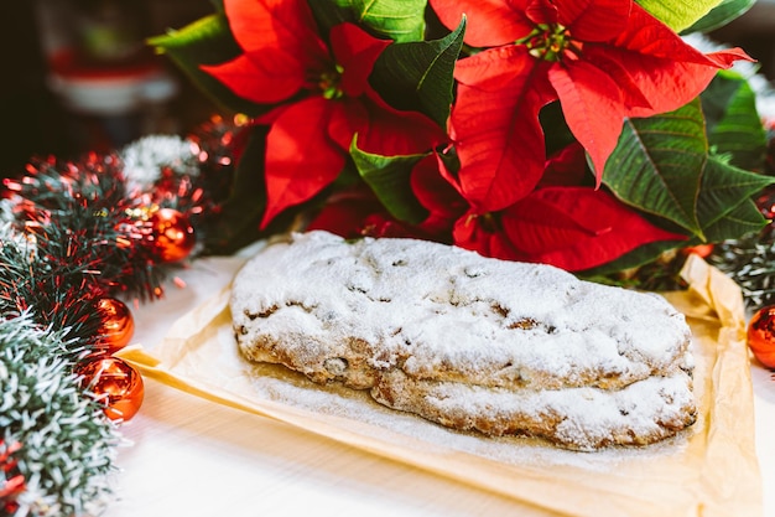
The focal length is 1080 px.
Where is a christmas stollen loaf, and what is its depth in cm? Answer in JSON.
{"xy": [468, 339], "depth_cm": 55.3}
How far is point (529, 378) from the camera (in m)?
0.544
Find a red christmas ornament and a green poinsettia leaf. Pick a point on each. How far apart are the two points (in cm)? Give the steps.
Red christmas ornament: pixel (114, 386), depth ≈ 55.5 cm
Green poinsettia leaf: pixel (661, 165), depth ≈ 63.2 cm
Gap in the image plane ≈ 32.4 cm
Depth gap = 63.2 − 55.5 = 7.7 cm
Straight-line distance = √(gap in the image plane² + depth gap²) = √(32.4² + 7.7²) = 33.3 cm
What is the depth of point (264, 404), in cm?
57.1
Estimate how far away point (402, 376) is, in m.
0.565
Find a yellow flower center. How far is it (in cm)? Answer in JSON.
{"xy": [550, 42], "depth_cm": 60.7}
